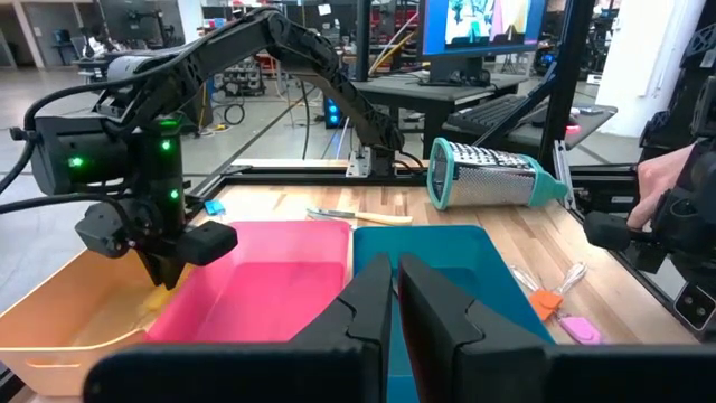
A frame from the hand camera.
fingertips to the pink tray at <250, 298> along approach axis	30 centimetres.
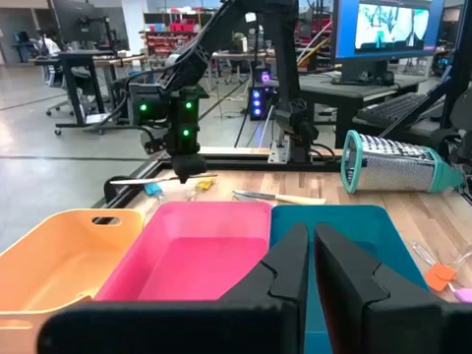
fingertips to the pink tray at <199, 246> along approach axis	35 centimetres.
